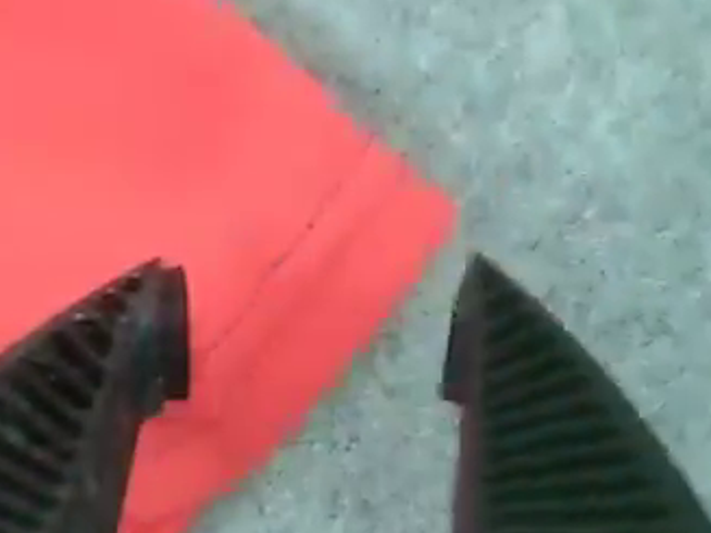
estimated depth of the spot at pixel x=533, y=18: 0.175 m
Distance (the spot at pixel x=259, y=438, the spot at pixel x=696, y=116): 0.099 m
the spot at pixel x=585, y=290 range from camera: 0.192 m
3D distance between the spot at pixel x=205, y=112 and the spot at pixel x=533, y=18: 0.060 m
